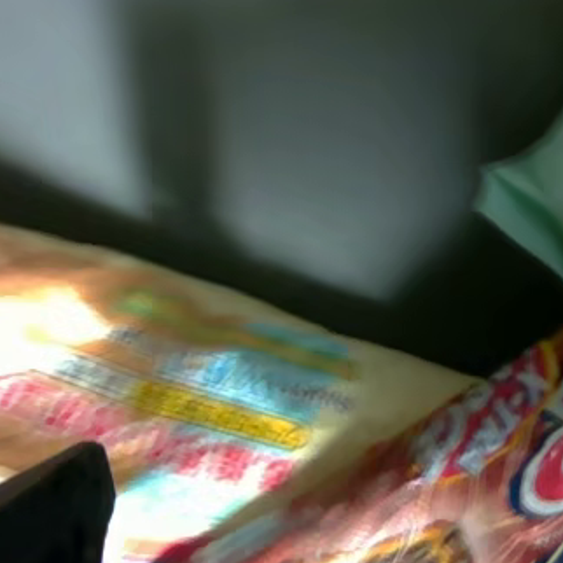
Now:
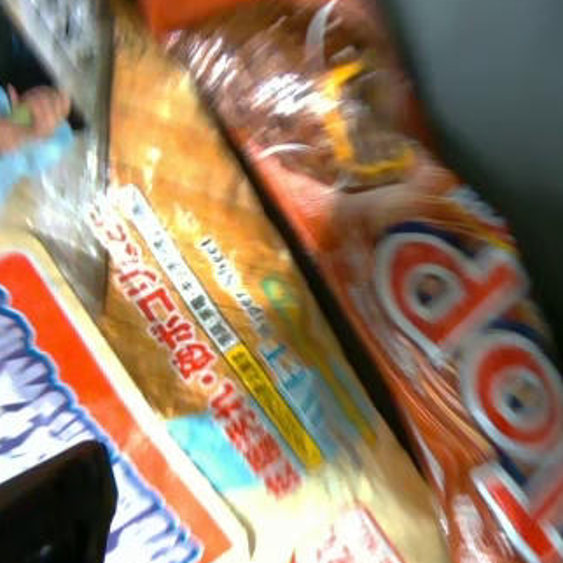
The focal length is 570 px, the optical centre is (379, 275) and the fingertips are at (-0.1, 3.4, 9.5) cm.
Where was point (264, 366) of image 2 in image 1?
[174, 384]
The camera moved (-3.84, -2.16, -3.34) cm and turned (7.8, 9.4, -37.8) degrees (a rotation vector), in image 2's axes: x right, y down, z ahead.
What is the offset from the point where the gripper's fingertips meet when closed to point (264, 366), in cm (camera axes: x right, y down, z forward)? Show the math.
Match in image 1: (174, 384)
Lens distortion: small
With the camera's turn undone = (174, 384) rotated by (-7.8, -9.4, 37.8) degrees = (9, 275)
Shift in x = 9 - 264 = -255 px
Pixels from centre = 9 - 379 = -370 px
Depth = (focal length * move right - pixels from centre * move ahead) / shift = (570 * (-3.84) - (-370) * (-3.34)) / (-255) = (-2188.8 - 1235.8) / (-255) = -3424.6 / (-255) = 13.4 cm
Right of the camera = (x - centre x) * depth / focal length = (264 - 379) * 13.4 / 570 = -2.7 cm
Down from the camera = (y - centre y) * depth / focal length = (366 - 275) * 13.4 / 570 = 2.1 cm
From the fingertips = (right, down, depth) - fingertips = (-2.7, 2.1, 13.4) - (-0.1, 3.4, 9.5) = (-2.6, -1.3, 3.9) cm
Between the fingers? no
